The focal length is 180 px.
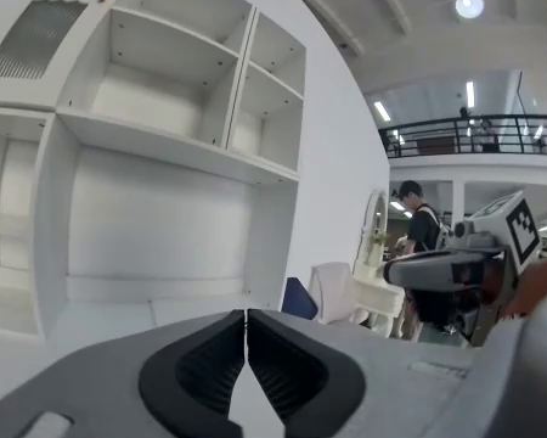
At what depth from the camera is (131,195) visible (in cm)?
48.9

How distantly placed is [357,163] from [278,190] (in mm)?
1121

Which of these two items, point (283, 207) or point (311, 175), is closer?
point (283, 207)

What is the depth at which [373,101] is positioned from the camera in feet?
14.465

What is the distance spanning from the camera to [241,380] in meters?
0.324

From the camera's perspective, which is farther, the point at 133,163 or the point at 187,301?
the point at 187,301

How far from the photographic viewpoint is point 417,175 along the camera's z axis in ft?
11.139

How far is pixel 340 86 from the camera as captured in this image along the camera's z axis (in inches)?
51.25

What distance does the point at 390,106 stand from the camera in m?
4.254

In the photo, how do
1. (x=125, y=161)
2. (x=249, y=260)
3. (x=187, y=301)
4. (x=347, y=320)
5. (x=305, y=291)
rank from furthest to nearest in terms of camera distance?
(x=347, y=320) > (x=305, y=291) > (x=249, y=260) > (x=187, y=301) > (x=125, y=161)

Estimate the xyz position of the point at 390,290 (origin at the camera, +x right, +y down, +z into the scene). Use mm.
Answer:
(904, 534, 1254)

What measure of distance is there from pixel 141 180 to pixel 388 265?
2.193 ft

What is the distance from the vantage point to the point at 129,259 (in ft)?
1.623

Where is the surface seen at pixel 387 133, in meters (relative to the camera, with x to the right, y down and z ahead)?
(2.986, -2.187, 4.203)

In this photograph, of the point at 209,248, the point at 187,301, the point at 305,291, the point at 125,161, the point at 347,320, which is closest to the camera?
the point at 125,161

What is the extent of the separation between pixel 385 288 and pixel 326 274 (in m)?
0.540

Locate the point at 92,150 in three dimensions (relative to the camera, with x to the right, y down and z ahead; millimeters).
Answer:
(-553, -220, 388)

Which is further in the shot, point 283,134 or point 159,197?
point 283,134

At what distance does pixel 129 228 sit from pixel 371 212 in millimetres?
1839

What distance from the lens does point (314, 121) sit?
41.81 inches

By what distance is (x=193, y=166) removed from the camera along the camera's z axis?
58.3cm

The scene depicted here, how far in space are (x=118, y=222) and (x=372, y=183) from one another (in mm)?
2014

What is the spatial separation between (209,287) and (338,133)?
1308mm
